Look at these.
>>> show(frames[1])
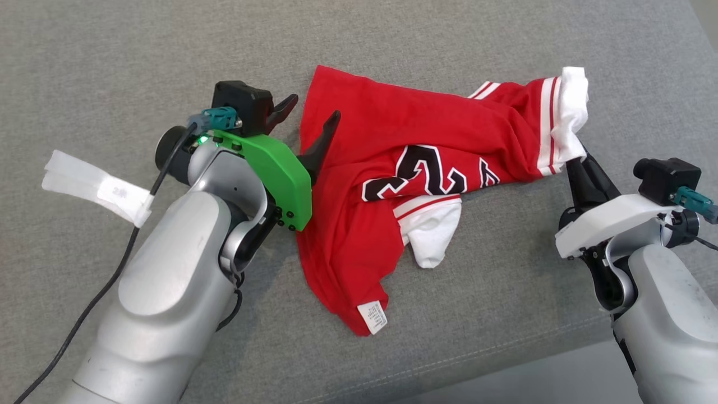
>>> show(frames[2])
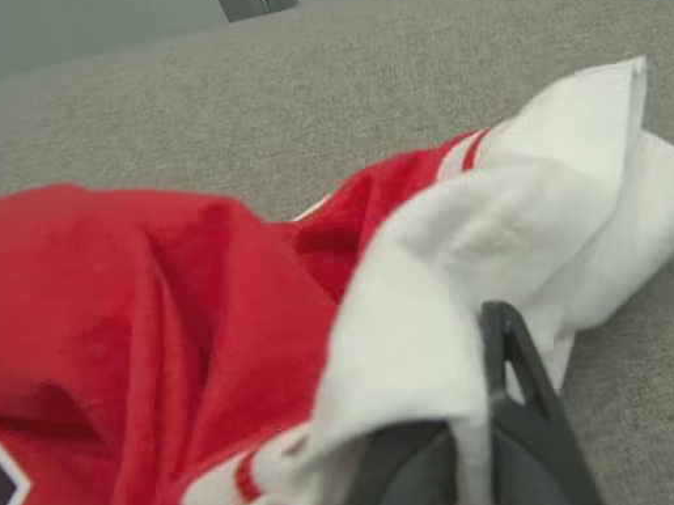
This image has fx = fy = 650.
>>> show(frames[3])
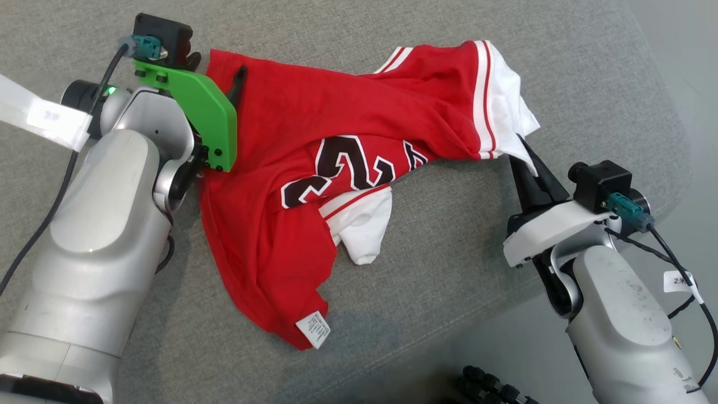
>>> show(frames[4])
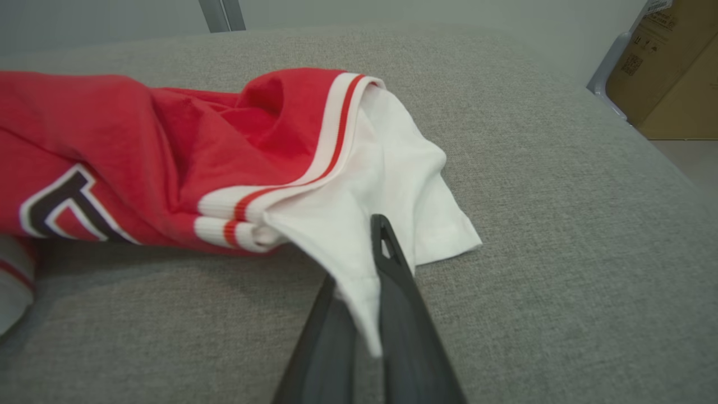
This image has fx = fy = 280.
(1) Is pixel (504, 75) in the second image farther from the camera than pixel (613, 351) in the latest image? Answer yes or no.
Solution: yes
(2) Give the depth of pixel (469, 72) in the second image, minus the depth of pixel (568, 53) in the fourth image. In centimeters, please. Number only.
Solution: -45.8
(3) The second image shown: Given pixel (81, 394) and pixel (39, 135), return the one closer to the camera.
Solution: pixel (81, 394)
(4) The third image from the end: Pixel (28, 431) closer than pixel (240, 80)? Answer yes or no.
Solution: yes
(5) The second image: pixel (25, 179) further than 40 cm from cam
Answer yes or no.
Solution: no
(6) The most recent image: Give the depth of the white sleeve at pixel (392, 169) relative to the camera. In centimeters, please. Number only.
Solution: 13.3
